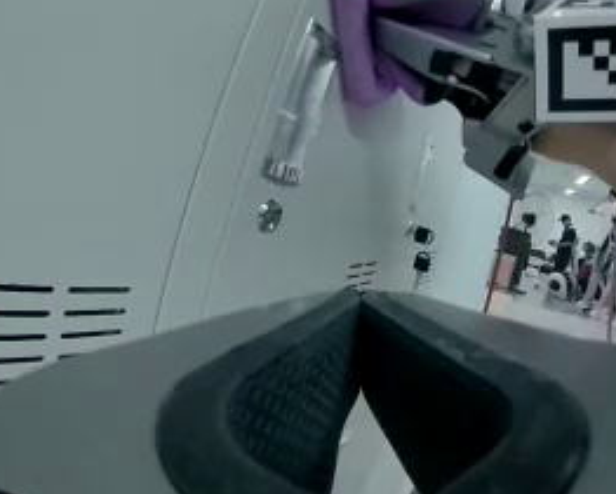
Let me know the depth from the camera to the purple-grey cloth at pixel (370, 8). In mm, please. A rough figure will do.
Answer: 205 millimeters.
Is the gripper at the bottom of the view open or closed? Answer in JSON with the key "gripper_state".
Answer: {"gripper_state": "closed"}
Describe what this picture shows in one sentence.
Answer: A gripper's dark fingers are in front of pale metal lockers or cabinets, while another device with a black-and-white marker is next to a purple cloth at the top, and people are visible in the background on the right.
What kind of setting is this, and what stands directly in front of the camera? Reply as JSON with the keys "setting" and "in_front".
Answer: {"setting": "indoor room with people in the background", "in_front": "pale metal lockers or cabinets"}
